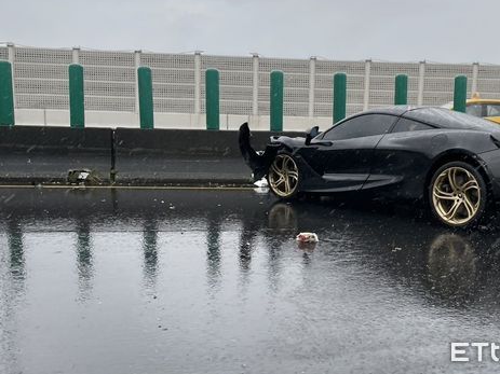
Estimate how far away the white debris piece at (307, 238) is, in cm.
587.1
